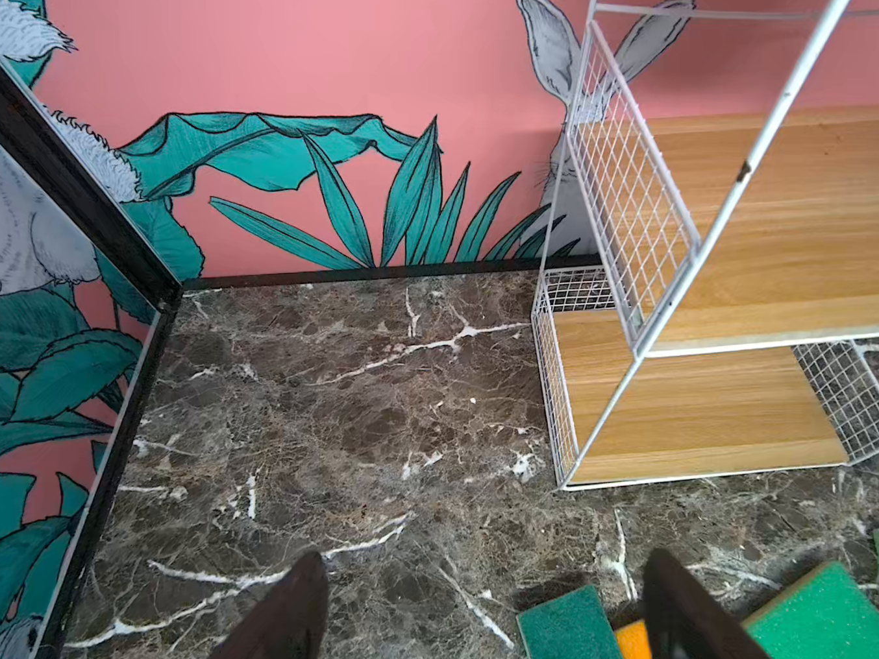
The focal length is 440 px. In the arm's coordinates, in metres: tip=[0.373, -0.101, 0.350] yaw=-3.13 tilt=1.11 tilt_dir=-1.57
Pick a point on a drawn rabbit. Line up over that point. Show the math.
Drawn rabbit: pixel (552, 37)
Going straight down, the gripper lands at: (467, 650)
Error right in the picture ~ 0.075 m
Error up in the picture ~ 0.428 m
Picture right, in the arm's axes = (cos(yaw), sin(yaw)) = (cos(-3.13), sin(-3.13)) = (-1.000, -0.012)
Picture up, in the arm's axes = (-sin(yaw), cos(yaw)) = (0.012, -1.000)
Move = error right * picture right + error up * picture up = 0.075 * (-1.000, -0.012) + 0.428 * (0.012, -1.000) = (-0.070, -0.429) m
Target = tip + move = (0.373, -0.101) + (-0.070, -0.429) = (0.303, -0.530) m
Distance to move = sqrt((-0.070)**2 + (-0.429)**2) = 0.435 m
Lined up before the move (within 0.02 m)? 0.435 >= 0.02, so no
